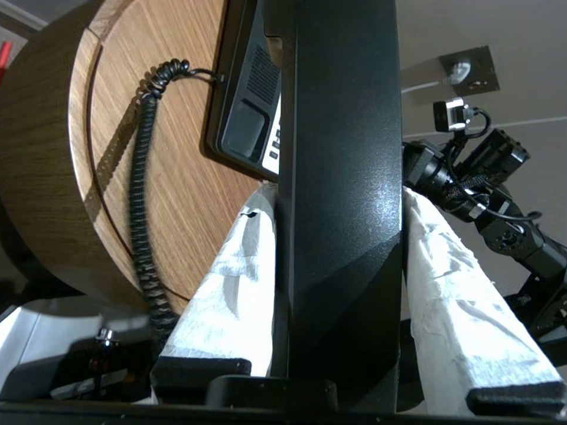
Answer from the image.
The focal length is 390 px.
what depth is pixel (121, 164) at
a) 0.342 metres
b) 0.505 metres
a

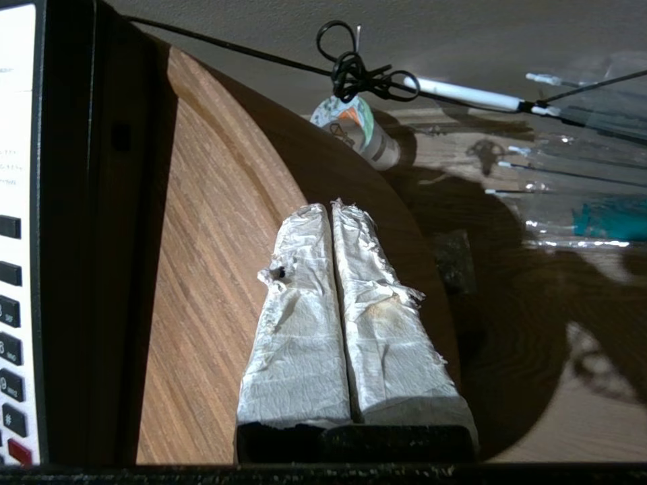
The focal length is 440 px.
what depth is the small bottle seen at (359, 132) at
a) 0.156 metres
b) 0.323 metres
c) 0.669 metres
c

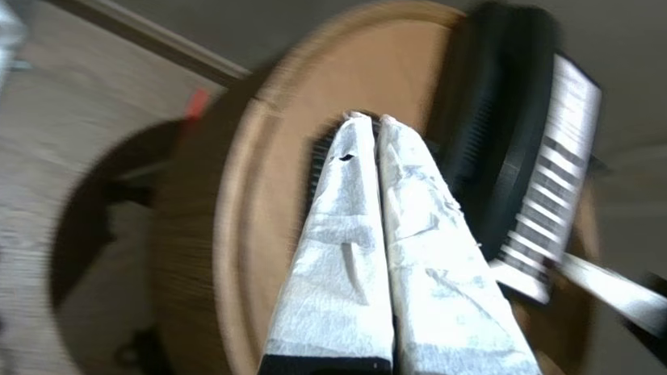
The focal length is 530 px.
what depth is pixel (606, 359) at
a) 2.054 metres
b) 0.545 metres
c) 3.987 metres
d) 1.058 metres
d

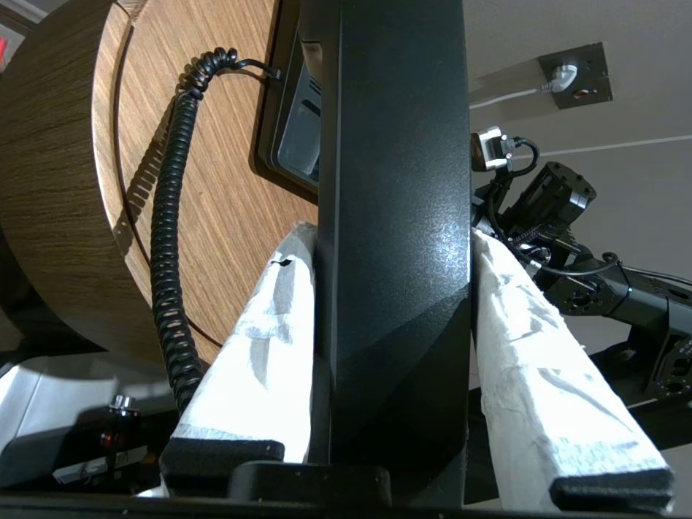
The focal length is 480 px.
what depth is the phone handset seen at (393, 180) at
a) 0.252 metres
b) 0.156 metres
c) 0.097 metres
c

